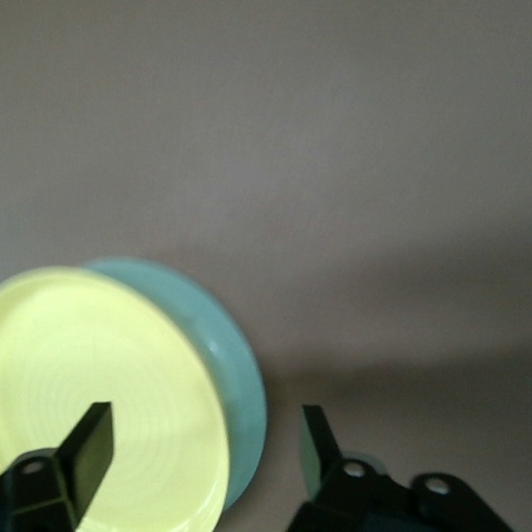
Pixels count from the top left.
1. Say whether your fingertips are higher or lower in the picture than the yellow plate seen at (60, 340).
lower
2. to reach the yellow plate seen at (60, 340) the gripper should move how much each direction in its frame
10.1 centimetres left, then 0.1 centimetres up, then 10.7 centimetres forward
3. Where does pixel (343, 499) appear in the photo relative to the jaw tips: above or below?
below
